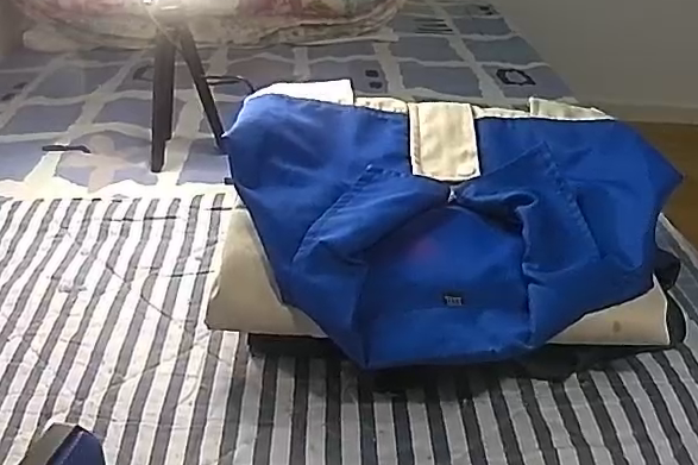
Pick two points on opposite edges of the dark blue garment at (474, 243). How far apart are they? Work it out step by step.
Actual size ~ 25.8 cm
Opposite edges: (256, 225), (654, 258)
Size in pixels = sqrt((654 - 256)**2 + (258 - 225)**2) = 399 px
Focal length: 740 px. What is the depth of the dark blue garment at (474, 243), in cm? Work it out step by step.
Distance = focal length * actual size / size in pixels = 740 * 25.8 / 399 = 47.8 cm
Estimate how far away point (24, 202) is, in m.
0.674
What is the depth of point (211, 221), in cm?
65.9
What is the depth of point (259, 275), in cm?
46.0
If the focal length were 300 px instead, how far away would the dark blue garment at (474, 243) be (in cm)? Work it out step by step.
Distance = focal length * actual size / size in pixels = 300 * 25.8 / 399 = 19.4 cm
